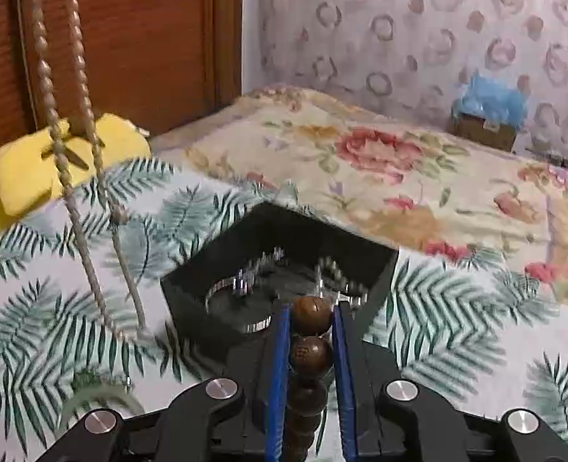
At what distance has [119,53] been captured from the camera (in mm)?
992

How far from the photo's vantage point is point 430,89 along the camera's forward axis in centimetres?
191.0

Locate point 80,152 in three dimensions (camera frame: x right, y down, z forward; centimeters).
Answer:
(-41.7, -15.4, 71.5)

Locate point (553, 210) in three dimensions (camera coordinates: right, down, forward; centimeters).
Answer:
(78.1, -5.3, 95.1)

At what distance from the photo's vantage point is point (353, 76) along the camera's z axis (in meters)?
2.078

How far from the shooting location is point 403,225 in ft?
2.873

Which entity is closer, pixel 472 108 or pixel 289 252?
pixel 289 252

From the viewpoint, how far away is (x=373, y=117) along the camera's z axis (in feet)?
4.568

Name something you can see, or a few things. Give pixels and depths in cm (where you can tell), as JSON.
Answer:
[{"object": "necklace", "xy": [84, 195]}, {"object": "palm-leaf cloth", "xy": [505, 361], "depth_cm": 26.7}, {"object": "brown wooden bead bracelet", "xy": [308, 361]}, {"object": "black jewelry box", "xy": [288, 278], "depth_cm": 34.5}]

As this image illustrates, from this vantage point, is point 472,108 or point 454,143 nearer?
point 454,143

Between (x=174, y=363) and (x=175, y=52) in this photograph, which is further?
(x=175, y=52)

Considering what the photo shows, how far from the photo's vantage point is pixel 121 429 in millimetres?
68

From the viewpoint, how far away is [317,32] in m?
2.032

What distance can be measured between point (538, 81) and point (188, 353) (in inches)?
80.72

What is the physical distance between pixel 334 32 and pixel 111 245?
2.006 metres

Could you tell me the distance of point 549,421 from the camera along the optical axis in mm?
218

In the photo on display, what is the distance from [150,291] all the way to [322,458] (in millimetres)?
206

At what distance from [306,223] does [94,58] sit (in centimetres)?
93.0
